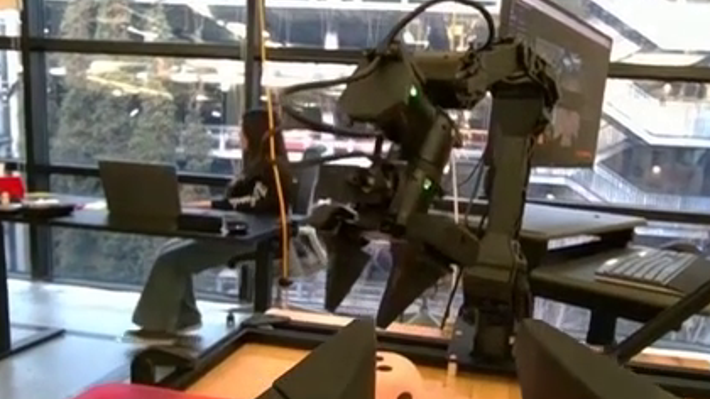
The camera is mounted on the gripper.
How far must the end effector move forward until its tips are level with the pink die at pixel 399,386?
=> 14.0 inches
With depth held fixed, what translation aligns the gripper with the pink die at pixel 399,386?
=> 0.2 inches to the left, then 9.9 inches down
